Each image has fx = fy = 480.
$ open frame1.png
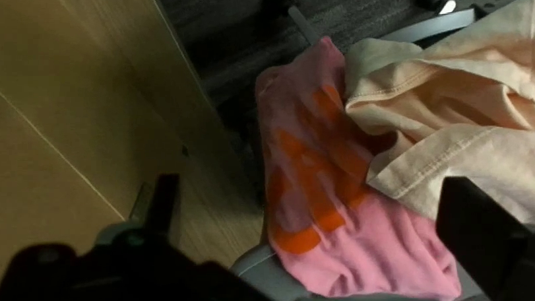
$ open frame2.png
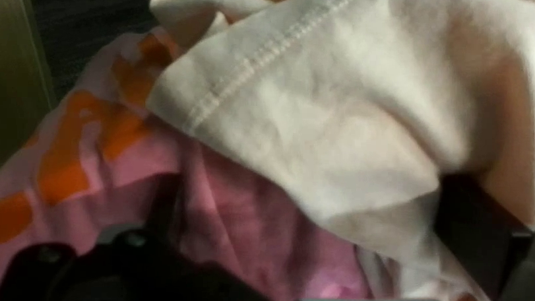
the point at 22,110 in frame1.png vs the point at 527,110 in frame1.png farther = The point at 22,110 in frame1.png
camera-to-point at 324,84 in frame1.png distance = 16.2 in
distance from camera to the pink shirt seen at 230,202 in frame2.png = 6.0 in
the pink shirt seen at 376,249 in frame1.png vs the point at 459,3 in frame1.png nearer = The pink shirt seen at 376,249 in frame1.png
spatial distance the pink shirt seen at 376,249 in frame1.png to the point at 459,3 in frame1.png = 49.2 in
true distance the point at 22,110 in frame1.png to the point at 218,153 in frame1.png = 13.7 in
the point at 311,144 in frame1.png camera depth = 15.4 in
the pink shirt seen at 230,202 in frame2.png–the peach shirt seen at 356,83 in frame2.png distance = 2.1 in
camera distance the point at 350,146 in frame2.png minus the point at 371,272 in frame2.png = -1.1 in
